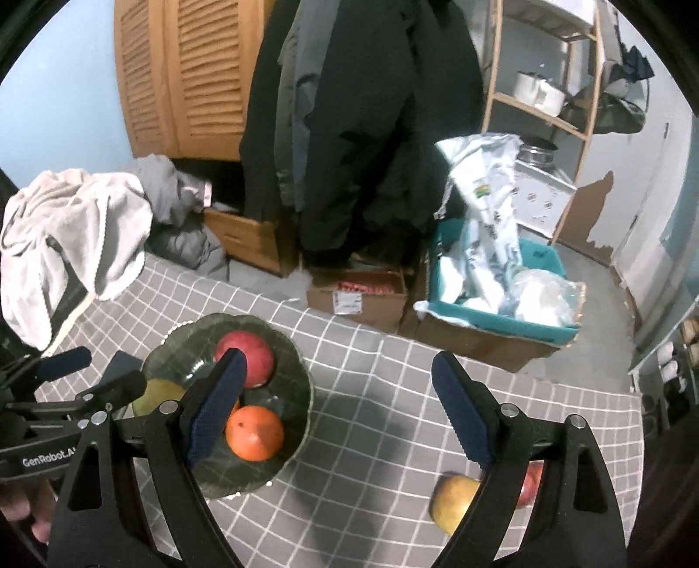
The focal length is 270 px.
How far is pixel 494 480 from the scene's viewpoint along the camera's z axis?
0.143 feet

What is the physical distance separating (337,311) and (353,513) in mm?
544

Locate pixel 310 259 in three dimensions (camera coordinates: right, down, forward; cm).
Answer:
(-8.7, -7.3, 85.3)

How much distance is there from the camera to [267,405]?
12.09 inches

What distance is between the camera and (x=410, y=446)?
10.55 inches

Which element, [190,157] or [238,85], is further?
[190,157]

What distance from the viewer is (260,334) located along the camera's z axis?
1.082 feet

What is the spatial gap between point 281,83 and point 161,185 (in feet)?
1.581

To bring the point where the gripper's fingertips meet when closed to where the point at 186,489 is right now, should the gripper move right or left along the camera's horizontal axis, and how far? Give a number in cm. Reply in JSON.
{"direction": "left", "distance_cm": 3.6}

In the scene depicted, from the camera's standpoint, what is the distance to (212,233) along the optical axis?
903mm

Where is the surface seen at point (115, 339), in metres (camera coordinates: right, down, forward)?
(-0.393, 0.101, 0.348)

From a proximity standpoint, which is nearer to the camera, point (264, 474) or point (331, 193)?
point (264, 474)

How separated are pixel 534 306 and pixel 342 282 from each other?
53.4 cm

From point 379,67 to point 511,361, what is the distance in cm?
64.7

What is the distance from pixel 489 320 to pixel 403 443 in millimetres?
282

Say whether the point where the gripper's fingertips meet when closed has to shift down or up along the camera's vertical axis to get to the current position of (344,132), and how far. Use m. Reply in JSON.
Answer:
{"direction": "up", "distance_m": 0.283}

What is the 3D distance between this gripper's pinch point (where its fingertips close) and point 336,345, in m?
0.229

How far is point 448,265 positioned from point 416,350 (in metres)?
0.273

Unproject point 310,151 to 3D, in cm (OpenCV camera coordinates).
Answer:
(-5.0, -23.8, 45.0)

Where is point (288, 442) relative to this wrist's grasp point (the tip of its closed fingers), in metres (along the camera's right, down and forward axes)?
(-0.054, 0.133, 0.117)

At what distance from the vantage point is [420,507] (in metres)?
0.216

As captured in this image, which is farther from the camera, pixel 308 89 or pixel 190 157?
pixel 190 157

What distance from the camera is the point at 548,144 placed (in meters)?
0.534

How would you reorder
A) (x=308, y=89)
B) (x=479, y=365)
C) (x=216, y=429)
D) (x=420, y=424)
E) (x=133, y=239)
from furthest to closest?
(x=133, y=239)
(x=308, y=89)
(x=479, y=365)
(x=420, y=424)
(x=216, y=429)

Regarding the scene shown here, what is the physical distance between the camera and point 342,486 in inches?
8.91

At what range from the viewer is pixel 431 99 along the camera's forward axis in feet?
1.268

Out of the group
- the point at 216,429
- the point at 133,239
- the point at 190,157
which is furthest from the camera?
the point at 190,157
